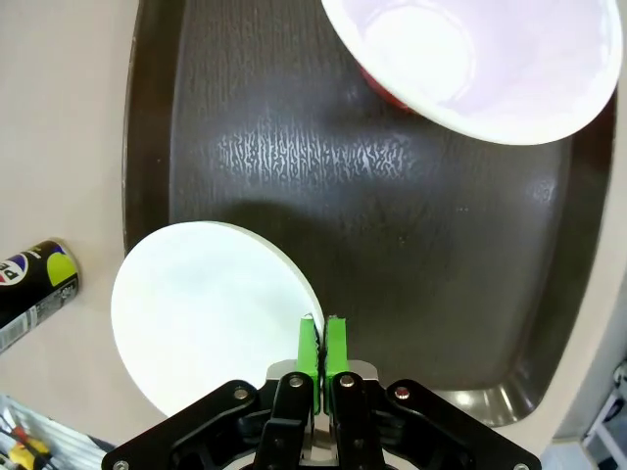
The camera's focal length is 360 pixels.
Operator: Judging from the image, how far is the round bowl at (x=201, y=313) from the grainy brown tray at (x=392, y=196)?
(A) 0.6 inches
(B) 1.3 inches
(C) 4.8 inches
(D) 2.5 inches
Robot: C
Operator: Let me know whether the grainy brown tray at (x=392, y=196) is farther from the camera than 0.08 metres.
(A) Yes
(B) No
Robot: A
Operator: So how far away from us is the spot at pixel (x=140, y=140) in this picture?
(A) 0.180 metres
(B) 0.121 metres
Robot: A
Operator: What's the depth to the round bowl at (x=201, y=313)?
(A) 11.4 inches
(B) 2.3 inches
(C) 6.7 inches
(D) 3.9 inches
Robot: C
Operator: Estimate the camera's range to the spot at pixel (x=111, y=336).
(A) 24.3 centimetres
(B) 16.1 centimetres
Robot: A
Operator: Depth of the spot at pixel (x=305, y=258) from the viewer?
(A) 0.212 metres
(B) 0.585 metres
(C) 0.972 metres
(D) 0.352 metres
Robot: A
